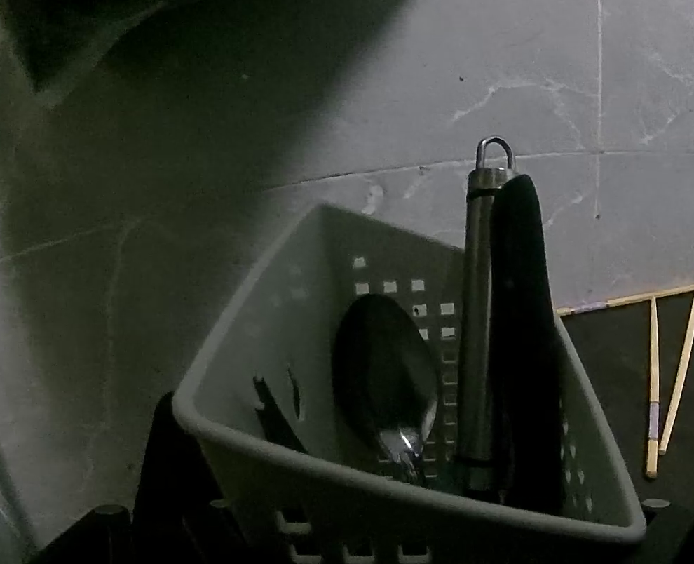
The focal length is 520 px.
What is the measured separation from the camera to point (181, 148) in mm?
316

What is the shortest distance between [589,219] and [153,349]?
0.346m

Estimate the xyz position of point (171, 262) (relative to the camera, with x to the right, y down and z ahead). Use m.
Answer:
(-0.120, -0.016, 0.343)

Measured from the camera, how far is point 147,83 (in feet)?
0.972

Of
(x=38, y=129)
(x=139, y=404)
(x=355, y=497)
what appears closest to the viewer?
(x=355, y=497)

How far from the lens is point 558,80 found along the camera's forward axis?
333 mm

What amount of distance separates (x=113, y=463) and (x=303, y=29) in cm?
35.7

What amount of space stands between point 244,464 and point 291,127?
0.277 m

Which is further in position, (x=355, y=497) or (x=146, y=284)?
(x=146, y=284)

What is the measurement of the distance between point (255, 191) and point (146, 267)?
0.091 m

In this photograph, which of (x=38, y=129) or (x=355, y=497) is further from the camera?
(x=38, y=129)

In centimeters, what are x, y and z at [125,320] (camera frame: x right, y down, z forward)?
(-16.1, 2.3, 35.1)

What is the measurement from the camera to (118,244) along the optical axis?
33.1 centimetres

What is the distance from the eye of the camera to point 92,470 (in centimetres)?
38.8

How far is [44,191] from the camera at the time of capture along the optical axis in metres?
0.306

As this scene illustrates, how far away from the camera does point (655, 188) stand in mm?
377

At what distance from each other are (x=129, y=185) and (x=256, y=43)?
4.68 inches

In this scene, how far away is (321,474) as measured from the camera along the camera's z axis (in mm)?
78

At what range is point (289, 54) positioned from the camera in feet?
1.001

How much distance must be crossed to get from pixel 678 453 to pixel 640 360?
0.103 metres

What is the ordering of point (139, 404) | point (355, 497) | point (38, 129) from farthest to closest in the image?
1. point (139, 404)
2. point (38, 129)
3. point (355, 497)

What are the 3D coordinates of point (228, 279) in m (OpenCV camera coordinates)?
(-0.082, -0.003, 0.354)
